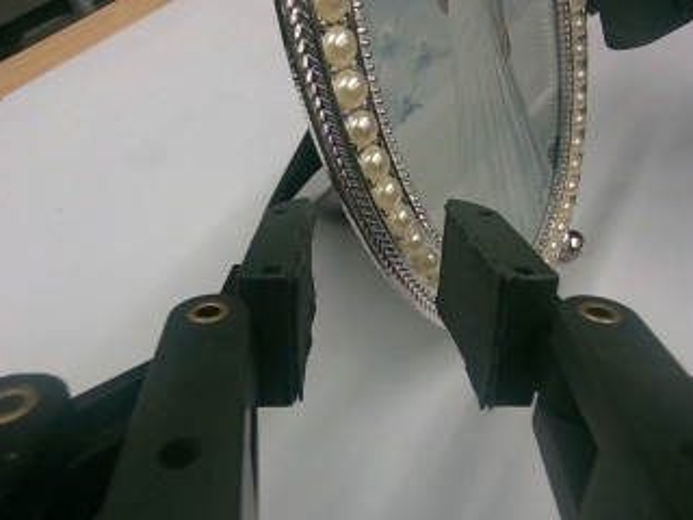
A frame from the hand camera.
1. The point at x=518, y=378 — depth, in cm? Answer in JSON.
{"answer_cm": 7.6}
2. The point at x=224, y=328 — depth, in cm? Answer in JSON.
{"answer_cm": 7.1}
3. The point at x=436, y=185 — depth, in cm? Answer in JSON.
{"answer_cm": 11.7}
